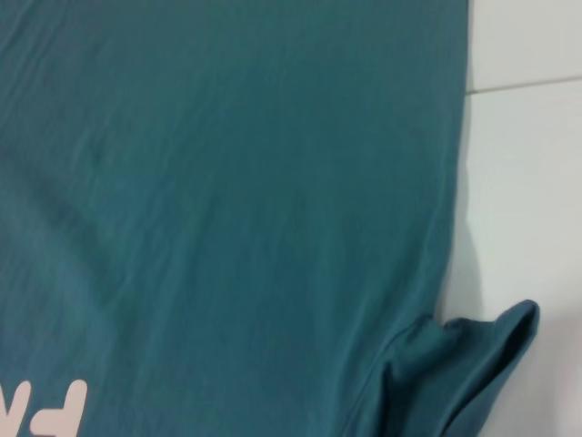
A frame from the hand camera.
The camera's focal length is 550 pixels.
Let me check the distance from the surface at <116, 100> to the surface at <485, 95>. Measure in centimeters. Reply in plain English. I get 25.4 cm.
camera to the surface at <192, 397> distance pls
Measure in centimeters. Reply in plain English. The depth is 26.1 cm.
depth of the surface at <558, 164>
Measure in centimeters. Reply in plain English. Approximately 26.3 cm.
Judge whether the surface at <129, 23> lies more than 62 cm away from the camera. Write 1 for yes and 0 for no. 0
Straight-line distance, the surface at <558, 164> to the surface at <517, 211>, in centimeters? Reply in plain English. My estimate is 3.2 cm.
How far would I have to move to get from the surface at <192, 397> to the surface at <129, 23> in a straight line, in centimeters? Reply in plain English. Around 32.1 cm.
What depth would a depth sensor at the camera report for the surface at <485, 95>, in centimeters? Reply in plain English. Approximately 29.8 cm.
